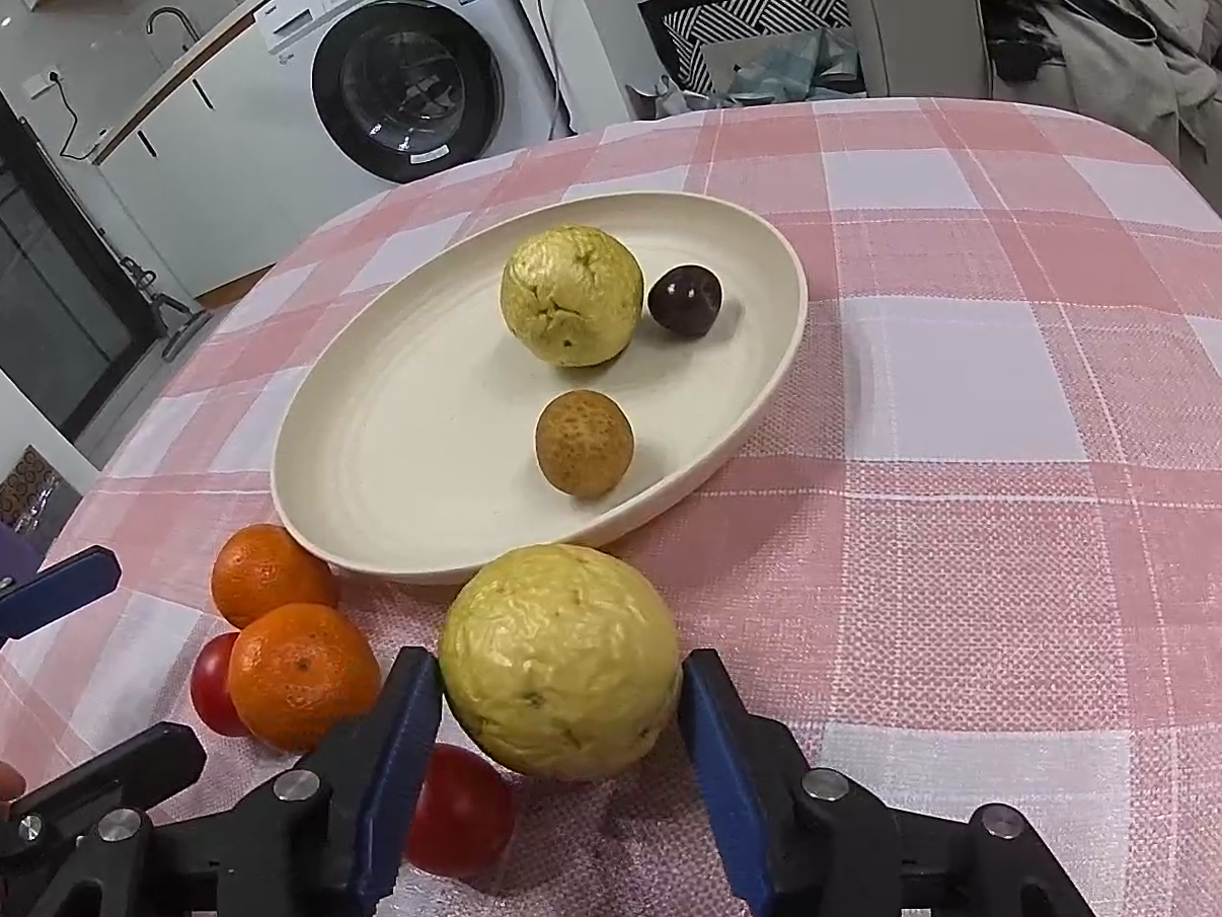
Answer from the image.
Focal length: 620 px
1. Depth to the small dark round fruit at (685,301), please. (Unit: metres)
Roughly 0.190 m.
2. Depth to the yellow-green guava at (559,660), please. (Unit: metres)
Roughly 0.099 m.
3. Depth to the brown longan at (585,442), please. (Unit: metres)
Roughly 0.159 m.
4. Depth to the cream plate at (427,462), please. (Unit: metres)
Roughly 0.214 m.
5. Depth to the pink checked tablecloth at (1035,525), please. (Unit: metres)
Roughly 0.120 m.
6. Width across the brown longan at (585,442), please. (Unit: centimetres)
2.7 cm, roughly.
